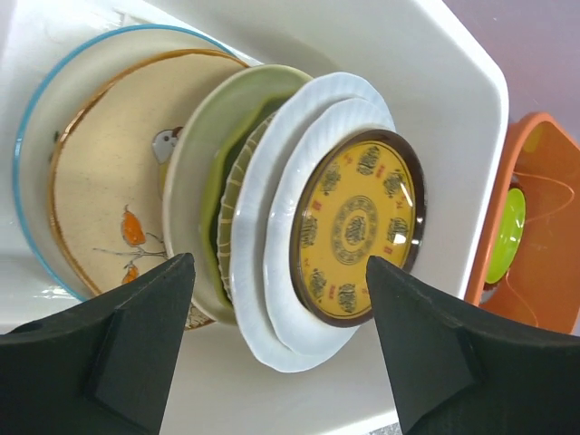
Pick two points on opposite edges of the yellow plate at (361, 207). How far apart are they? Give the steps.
Actual span ≈ 14.5 cm
Edge pixels: (329, 323), (387, 132)
Span in pixels = sqrt((387 - 329)^2 + (323 - 132)^2) = 200 px
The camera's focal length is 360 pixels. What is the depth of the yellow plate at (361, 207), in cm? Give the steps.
Distance = focal length * actual span / span in pixels = 360 * 14.5 / 200 = 26.1 cm
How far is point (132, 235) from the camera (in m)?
0.24
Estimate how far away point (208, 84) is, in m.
0.24
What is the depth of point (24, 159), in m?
0.19
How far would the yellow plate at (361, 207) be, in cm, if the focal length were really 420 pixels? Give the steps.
Distance = focal length * actual span / span in pixels = 420 * 14.5 / 200 = 30.4 cm
